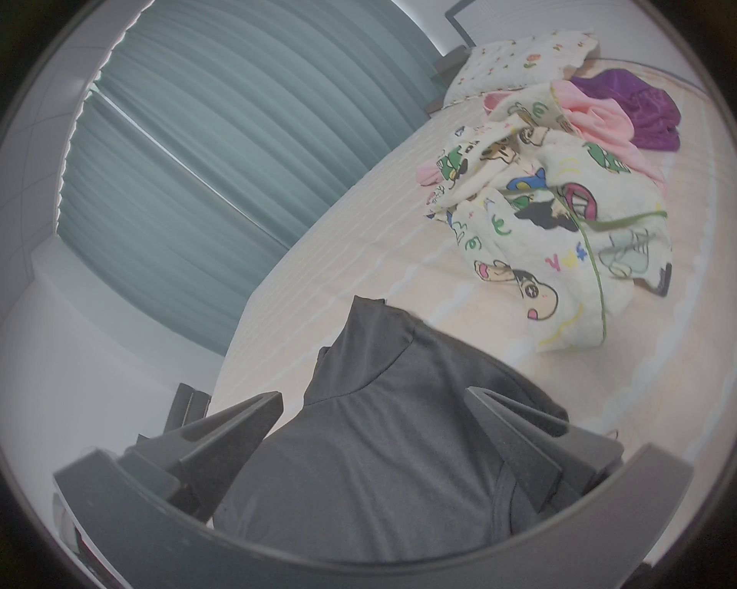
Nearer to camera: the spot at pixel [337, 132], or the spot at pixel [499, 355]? the spot at pixel [499, 355]
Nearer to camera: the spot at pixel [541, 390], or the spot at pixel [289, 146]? the spot at pixel [541, 390]
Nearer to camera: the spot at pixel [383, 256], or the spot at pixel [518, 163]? the spot at pixel [518, 163]
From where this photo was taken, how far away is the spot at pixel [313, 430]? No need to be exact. 21 centimeters
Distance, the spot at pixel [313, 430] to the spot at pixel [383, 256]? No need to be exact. 27 centimeters
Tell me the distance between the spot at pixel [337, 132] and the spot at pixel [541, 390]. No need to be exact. 144 centimeters
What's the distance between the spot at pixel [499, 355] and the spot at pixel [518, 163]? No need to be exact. 19 centimeters
